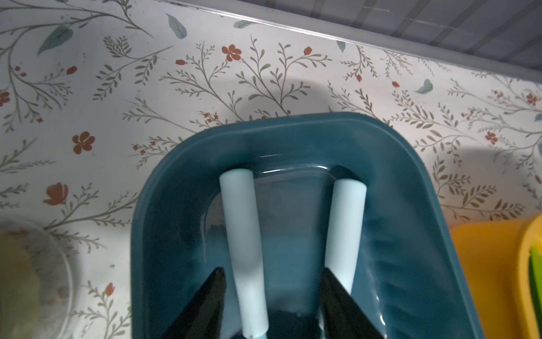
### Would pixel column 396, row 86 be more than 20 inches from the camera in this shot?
no

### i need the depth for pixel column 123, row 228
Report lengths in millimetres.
142 millimetres

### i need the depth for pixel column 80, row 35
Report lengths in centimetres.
16.7 centimetres

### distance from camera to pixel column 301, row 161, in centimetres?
16.3 centimetres

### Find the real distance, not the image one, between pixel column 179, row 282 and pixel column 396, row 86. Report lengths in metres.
0.263 metres

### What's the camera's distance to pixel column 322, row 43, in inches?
8.1 inches

